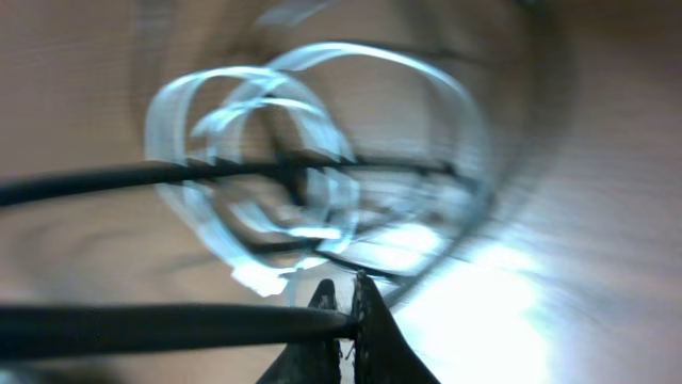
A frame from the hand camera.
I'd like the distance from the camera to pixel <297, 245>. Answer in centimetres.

20.0 centimetres.

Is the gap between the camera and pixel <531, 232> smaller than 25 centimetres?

Yes.

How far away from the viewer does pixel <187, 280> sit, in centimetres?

25.6 centimetres.

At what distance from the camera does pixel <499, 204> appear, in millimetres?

145 millimetres.

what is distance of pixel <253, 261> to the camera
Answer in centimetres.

21.9 centimetres.

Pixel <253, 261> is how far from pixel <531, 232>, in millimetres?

157 millimetres.

